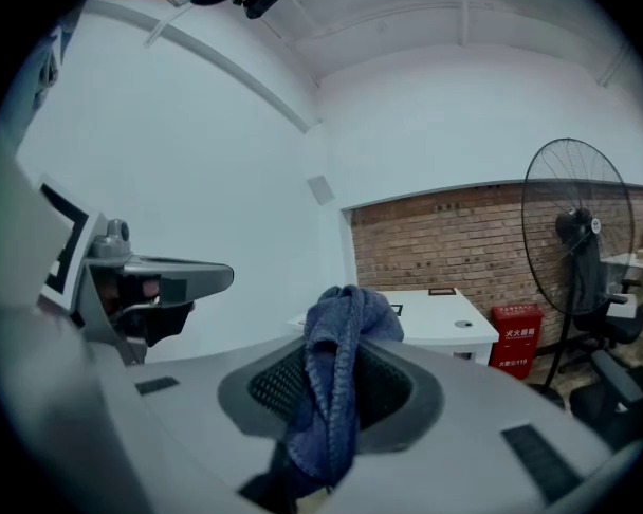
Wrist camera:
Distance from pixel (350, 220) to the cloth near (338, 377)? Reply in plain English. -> Roughly 53.8 in.
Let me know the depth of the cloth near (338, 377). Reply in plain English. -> Roughly 3.1 in from the viewpoint.
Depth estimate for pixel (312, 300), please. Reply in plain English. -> Close to 41.3 in.
